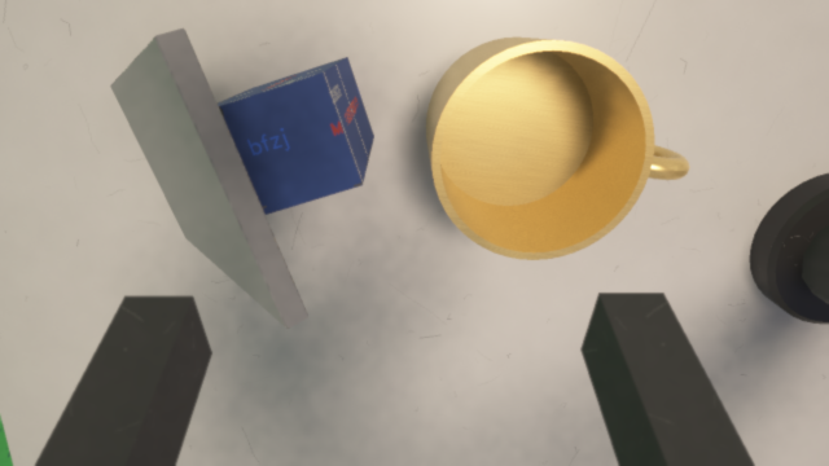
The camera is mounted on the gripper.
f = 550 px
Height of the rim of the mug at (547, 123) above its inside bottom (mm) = 66
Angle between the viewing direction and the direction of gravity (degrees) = 21
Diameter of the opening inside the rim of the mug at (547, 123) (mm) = 86
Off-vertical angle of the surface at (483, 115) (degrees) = 90
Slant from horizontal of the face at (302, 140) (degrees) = 0
